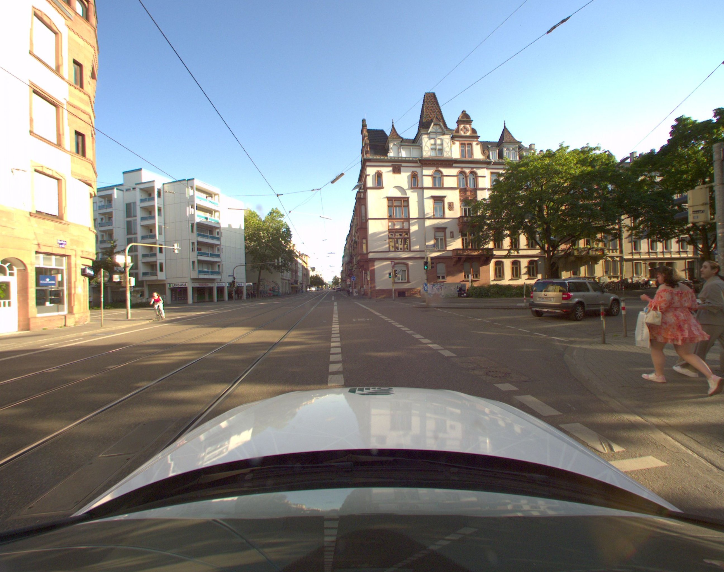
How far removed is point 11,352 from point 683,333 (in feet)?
51.1

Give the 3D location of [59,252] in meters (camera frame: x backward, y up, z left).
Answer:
(-12.91, 1.48, 14.68)

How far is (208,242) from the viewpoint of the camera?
42.0m

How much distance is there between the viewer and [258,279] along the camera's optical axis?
196 ft

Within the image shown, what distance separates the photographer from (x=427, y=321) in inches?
439

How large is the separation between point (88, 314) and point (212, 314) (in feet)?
20.6

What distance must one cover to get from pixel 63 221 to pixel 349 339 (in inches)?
625

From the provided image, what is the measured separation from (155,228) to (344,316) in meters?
41.2

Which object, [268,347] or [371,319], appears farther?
[371,319]

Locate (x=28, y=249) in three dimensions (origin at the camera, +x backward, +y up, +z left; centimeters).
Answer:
(-1159, 148, 1449)

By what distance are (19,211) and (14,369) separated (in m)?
9.90

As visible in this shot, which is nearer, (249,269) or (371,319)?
(371,319)

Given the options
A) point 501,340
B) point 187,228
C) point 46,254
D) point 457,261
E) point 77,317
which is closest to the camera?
point 501,340

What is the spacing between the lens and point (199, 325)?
41.5 feet

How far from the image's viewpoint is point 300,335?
346 inches

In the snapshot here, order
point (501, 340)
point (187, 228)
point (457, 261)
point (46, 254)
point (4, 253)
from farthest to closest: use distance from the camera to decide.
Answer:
1. point (187, 228)
2. point (457, 261)
3. point (46, 254)
4. point (4, 253)
5. point (501, 340)

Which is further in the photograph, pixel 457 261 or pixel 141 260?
pixel 141 260

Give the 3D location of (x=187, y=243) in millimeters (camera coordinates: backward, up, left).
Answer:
(-40077, 5905, 26567)

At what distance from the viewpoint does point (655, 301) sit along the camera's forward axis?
3839 millimetres

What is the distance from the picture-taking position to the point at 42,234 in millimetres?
12148

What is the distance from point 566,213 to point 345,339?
2138 cm

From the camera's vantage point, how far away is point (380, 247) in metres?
33.3

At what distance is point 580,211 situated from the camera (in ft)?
65.6
